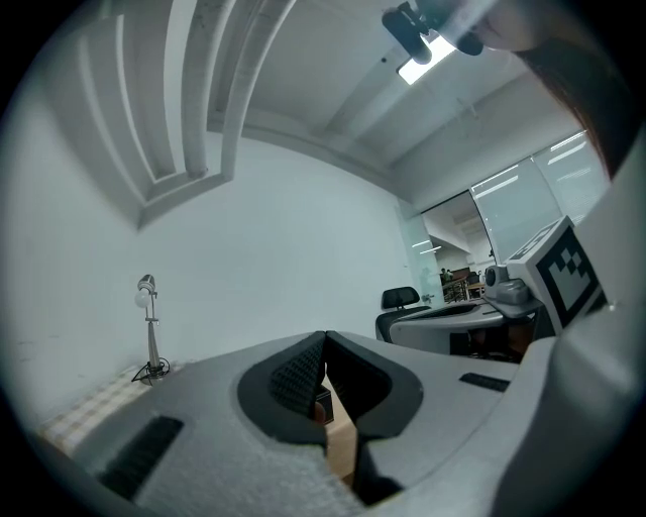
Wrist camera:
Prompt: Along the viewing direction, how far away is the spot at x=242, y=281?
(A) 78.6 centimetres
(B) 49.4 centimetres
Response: A

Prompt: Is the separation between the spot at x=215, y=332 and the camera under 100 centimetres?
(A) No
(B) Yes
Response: B

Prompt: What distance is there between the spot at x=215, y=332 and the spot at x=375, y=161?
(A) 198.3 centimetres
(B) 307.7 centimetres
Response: B

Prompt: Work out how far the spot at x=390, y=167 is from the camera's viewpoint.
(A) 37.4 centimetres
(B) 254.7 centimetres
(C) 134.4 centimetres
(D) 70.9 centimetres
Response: B

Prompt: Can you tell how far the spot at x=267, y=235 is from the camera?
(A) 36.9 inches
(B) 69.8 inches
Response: A

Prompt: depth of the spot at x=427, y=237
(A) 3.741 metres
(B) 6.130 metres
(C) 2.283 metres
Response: C

